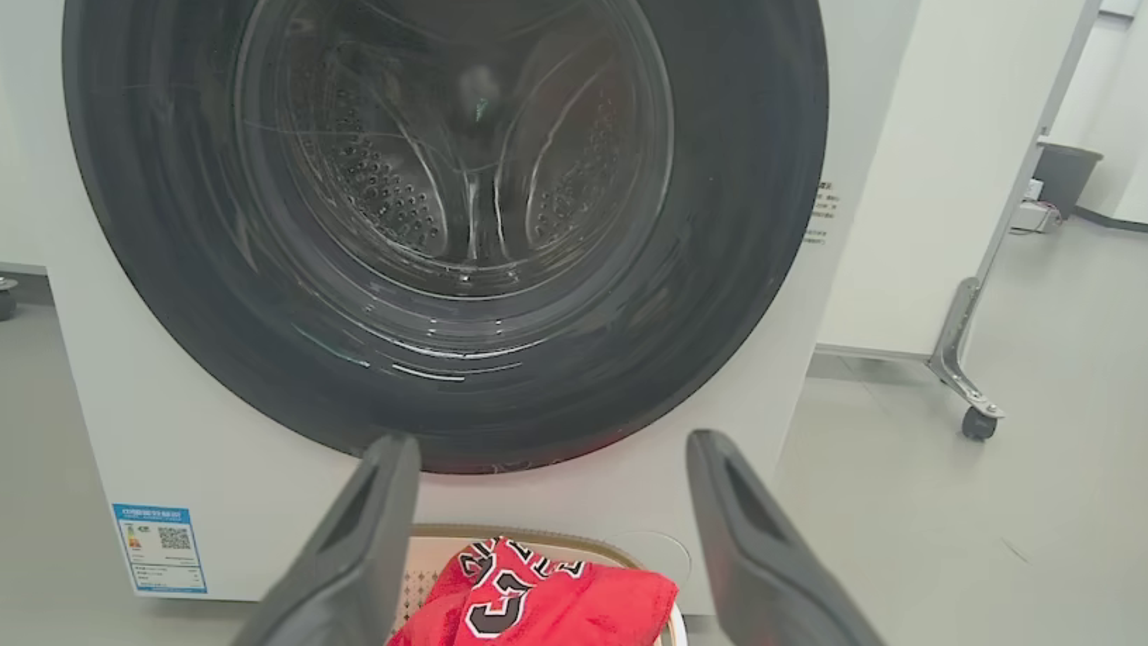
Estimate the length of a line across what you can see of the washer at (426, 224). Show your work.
Physical size ≈ 58.6 cm
Opposite edges: (45, 224), (844, 224)
Apparent size = 844 - 45 = 799 px
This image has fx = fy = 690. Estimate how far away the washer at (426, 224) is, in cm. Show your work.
Depth = focal length · physical size / apparent size = 690 · 58.6 / 799 = 50.6 cm
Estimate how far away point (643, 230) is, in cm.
50.3
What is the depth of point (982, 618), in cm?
74.3
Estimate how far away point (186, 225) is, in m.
0.466
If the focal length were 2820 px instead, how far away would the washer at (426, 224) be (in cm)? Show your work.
Depth = focal length · physical size / apparent size = 2820 · 58.6 / 799 = 206.8 cm
